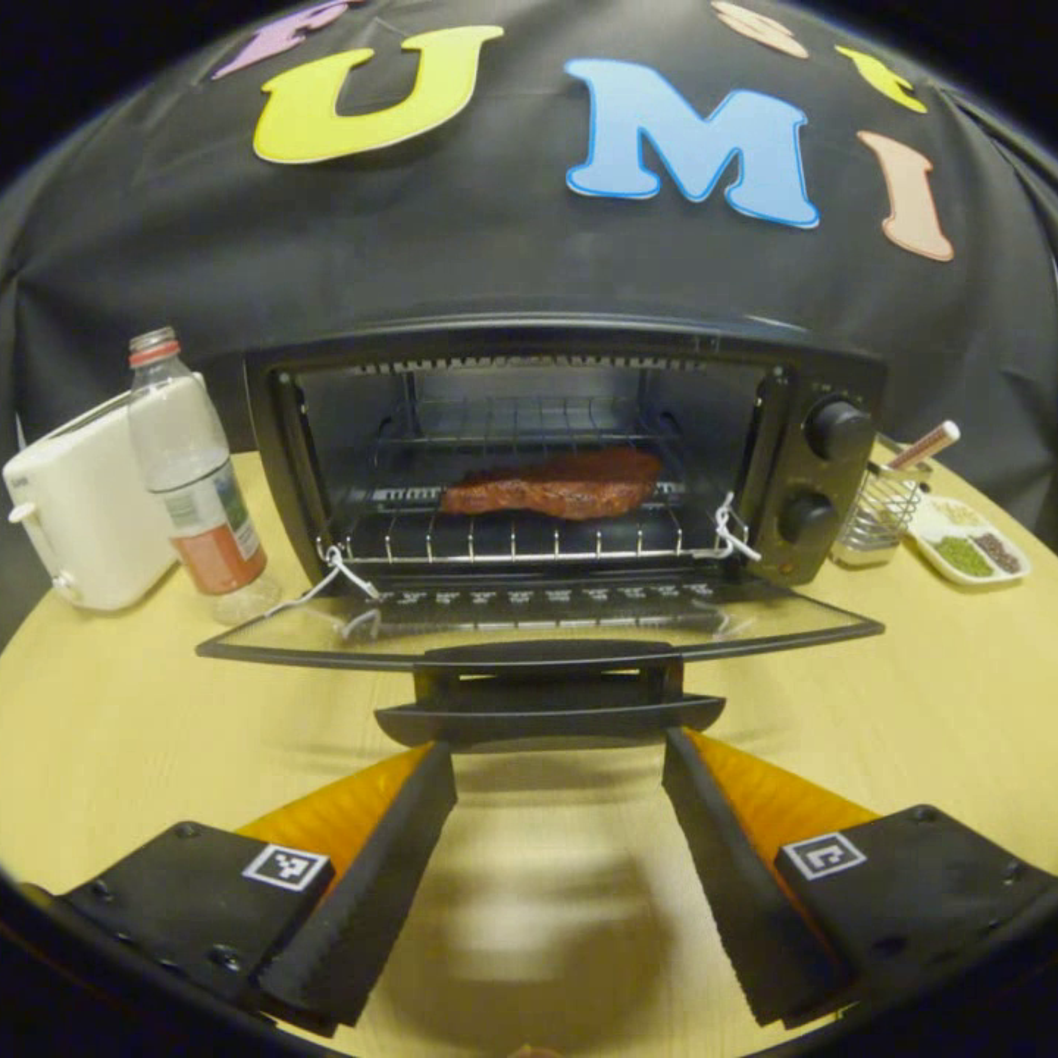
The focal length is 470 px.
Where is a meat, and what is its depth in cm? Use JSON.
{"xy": [584, 487], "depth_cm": 37.8}
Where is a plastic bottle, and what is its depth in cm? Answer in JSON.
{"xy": [180, 443], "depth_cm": 22.2}
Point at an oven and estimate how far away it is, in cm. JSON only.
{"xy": [781, 387], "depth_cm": 22.0}
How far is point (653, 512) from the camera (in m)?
0.375
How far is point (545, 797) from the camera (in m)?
0.205
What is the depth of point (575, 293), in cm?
50.5
